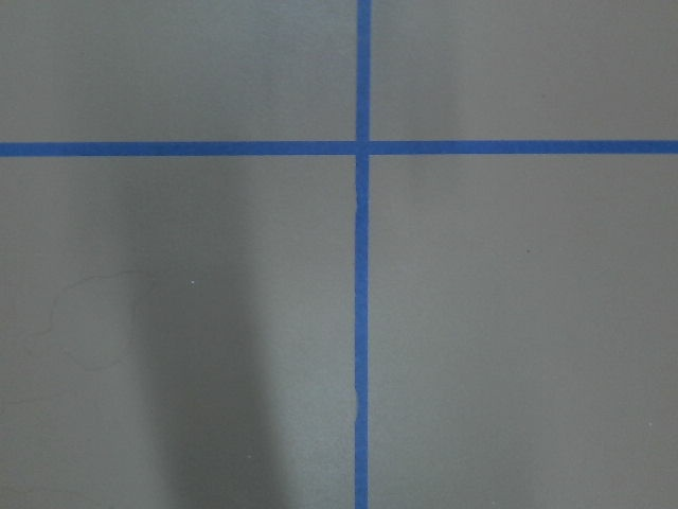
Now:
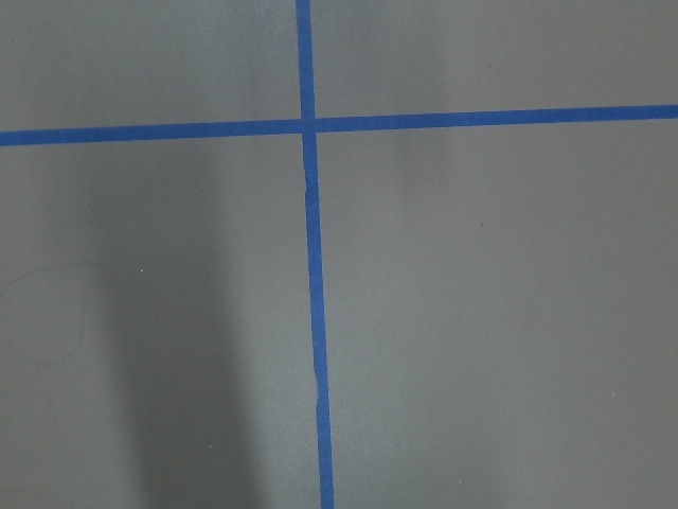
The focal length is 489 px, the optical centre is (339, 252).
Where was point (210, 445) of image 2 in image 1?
[249, 455]
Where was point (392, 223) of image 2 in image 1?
[439, 246]
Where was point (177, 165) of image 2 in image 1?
[233, 181]
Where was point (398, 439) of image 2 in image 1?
[434, 459]
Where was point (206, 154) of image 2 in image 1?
[261, 171]
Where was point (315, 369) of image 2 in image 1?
[355, 386]
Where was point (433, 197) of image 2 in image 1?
[481, 223]
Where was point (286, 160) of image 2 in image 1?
[339, 180]
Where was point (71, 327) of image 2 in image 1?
[123, 331]
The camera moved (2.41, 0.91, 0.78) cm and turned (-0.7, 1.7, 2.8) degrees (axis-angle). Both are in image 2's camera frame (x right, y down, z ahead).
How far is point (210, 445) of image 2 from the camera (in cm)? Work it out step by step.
Same point in image 1: (249, 455)
Lens distortion: small
Corrected for the turn = (249, 455) rotated by (0.7, -1.7, -2.8) degrees = (244, 454)
Shift in x = 244 − 210 = 34 px
Pixels from centre = 244 − 339 = -95 px
Depth = (focal length × move right − pixels from centre × move ahead) / shift = (489 × 2.41 − (-95) × 0.78) / 34 = (1178.49 − (-74.1)) / 34 = 1252.59 / 34 = 36.8 cm
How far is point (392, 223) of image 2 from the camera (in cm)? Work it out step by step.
Same point in image 1: (439, 246)
Lens distortion: small
Corrected for the turn = (439, 246) rotated by (0.7, -1.7, -2.8) degrees = (423, 236)
Shift in x = 423 − 392 = 31 px
Pixels from centre = 423 − 339 = 84 px
Depth = (focal length × move right − pixels from centre × move ahead) / shift = (489 × 2.41 − 84 × 0.78) / 31 = (1178.49 − 65.52) / 31 = 1112.97 / 31 = 35.9 cm
